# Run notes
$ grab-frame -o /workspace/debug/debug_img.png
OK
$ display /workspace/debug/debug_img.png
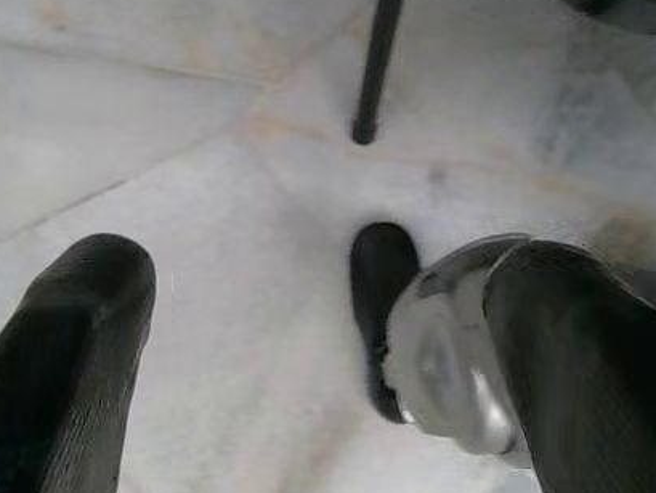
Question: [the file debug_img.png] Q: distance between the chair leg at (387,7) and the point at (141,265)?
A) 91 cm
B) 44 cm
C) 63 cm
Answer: B)

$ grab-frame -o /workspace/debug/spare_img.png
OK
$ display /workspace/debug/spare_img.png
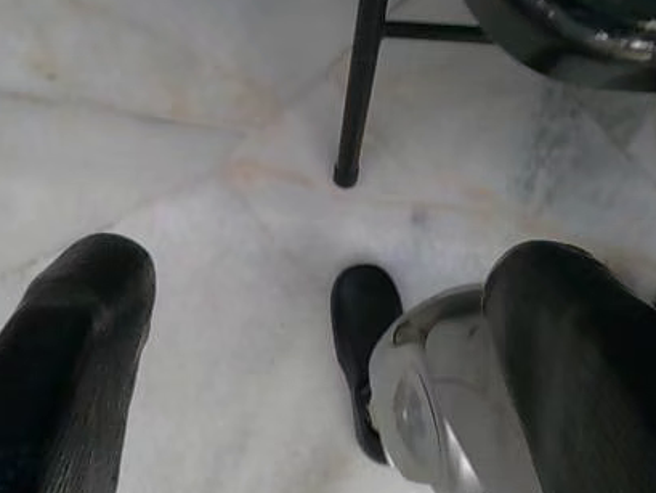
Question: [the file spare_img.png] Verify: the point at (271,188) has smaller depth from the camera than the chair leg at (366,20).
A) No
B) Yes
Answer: A)

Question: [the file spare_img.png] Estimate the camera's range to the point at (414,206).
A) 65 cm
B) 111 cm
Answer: A)

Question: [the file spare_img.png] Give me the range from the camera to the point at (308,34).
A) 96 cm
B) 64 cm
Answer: B)

